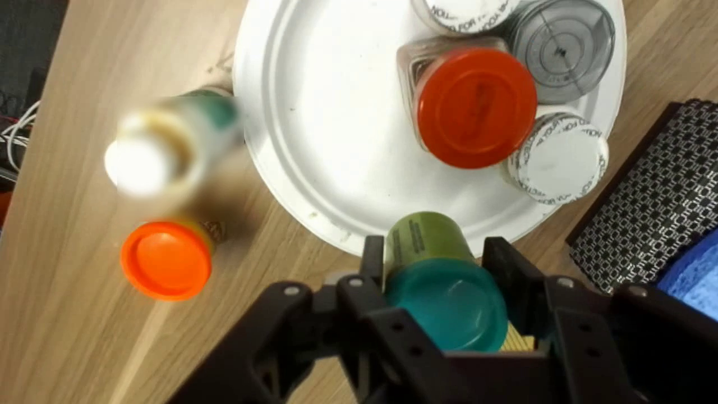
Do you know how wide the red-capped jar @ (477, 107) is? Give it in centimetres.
4.3

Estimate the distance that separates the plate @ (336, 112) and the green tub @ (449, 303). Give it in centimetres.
15.0

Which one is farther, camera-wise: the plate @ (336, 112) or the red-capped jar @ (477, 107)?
plate

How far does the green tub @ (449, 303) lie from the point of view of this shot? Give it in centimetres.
14.6

